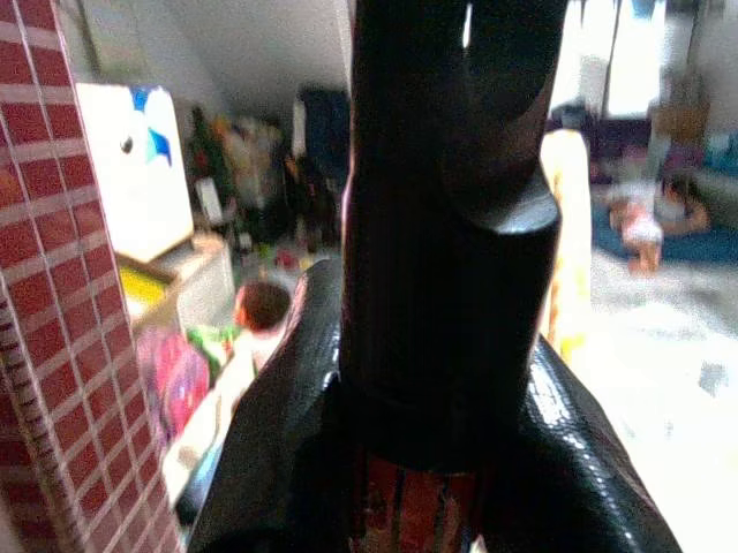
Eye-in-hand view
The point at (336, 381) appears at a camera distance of 6 cm.
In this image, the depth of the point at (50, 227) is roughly 46 cm.
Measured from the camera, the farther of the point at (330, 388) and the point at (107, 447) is the point at (107, 447).
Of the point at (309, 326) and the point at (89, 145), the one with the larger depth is the point at (89, 145).
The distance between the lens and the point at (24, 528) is 49 cm.
